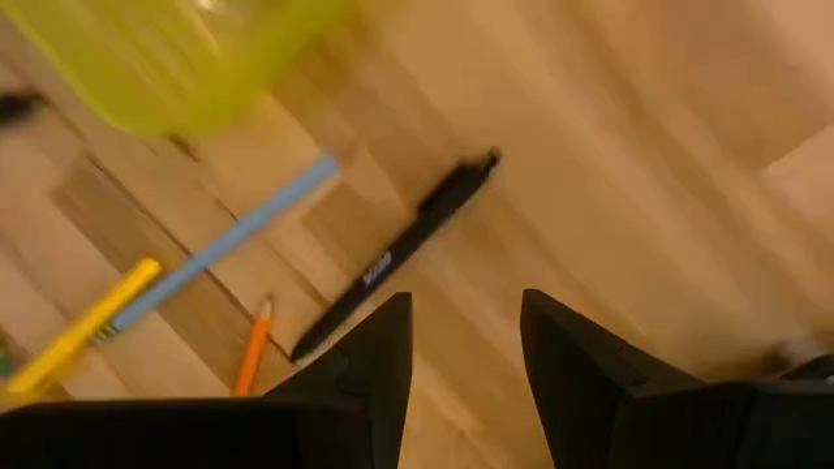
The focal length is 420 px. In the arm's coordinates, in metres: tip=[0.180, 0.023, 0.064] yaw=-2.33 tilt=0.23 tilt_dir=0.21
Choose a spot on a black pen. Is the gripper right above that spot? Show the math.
Black pen: at (464, 180)
Spot straight below the gripper: (482, 237)
Error right in the image ≈ -0.008 m
Error up in the image ≈ 0.024 m
Image right, in the arm's axes = (cos(yaw), sin(yaw)) = (cos(-2.33), sin(-2.33)) = (-0.688, -0.725)
Image up, in the arm's axes = (-sin(yaw), cos(yaw)) = (0.725, -0.688)
Move = error right × image right + error up × image up = -0.008 × (-0.688, -0.725) + 0.024 × (0.725, -0.688) = (0.023, -0.011) m
Target = tip + move = (0.180, 0.023) + (0.023, -0.011) = (0.203, 0.012) m
Length of the move = √(0.023² + (-0.011)²) = 0.025 m
Lined up (within 0.02 m)? 0.025 ≥ 0.02, so no
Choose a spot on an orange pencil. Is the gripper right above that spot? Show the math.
Orange pencil: at (262, 325)
Spot straight below the gripper: (482, 237)
Error right in the image ≈ -0.107 m
Error up in the image ≈ -0.049 m
Image right, in the arm's axes = (cos(yaw), sin(yaw)) = (cos(-2.33), sin(-2.33)) = (-0.688, -0.725)
Image up, in the arm's axes = (-sin(yaw), cos(yaw)) = (0.725, -0.688)
Move = error right × image right + error up × image up = -0.107 × (-0.688, -0.725) + (-0.049) × (0.725, -0.688) = (0.038, 0.111) m
Target = tip + move = (0.180, 0.023) + (0.038, 0.111) = (0.218, 0.134) m
Length of the move = √(0.038² + 0.111²) = 0.117 m
Lined up (within 0.02 m)? 0.117 ≥ 0.02, so no
